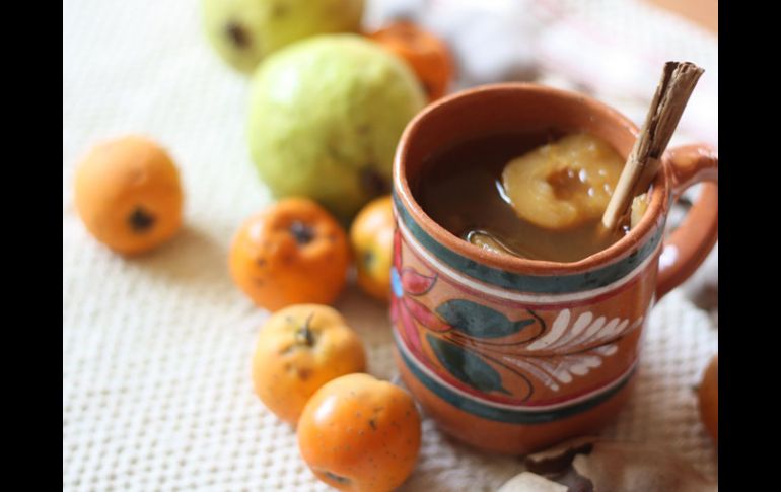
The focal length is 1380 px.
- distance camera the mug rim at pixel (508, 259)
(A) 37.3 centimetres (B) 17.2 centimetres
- A
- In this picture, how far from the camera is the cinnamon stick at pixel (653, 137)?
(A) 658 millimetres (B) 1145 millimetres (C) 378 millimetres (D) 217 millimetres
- C
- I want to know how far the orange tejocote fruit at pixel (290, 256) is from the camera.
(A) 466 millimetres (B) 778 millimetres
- A
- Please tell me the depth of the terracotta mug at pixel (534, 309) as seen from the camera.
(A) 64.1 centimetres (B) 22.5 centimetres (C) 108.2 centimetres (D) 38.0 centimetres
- D
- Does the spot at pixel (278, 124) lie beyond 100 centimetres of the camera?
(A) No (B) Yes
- A
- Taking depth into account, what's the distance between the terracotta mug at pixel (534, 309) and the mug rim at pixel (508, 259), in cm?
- 1.8 centimetres.
